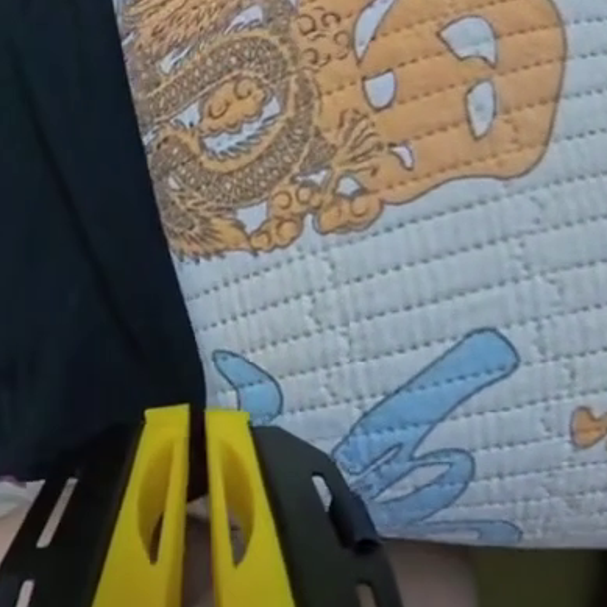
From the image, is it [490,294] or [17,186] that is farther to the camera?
[17,186]

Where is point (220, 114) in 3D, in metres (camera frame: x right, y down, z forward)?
(-0.029, -0.076, 0.168)

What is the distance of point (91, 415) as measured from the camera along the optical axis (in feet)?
0.64

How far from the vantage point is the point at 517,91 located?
0.449ft

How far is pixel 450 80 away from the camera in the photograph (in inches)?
5.62

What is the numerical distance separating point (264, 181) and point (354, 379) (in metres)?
0.08

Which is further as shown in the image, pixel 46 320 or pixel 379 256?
pixel 46 320

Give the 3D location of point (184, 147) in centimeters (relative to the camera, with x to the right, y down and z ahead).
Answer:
(-4.5, -6.5, 17.4)

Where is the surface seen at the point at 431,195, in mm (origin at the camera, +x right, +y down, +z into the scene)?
(43, -36, 146)

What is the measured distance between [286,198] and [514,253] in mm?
79

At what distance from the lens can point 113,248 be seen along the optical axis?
7.34 inches

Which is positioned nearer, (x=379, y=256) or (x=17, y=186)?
(x=379, y=256)

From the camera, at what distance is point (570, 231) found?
0.439 ft

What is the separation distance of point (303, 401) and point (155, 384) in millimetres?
68

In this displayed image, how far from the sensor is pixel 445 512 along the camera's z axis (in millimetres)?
157

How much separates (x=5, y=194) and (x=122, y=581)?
0.24 m

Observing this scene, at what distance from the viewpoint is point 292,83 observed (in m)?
0.16

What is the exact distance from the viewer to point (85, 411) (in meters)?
0.20

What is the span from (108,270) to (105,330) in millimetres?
28

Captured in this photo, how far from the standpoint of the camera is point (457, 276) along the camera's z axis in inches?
5.67

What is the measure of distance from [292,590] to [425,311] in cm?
10.4
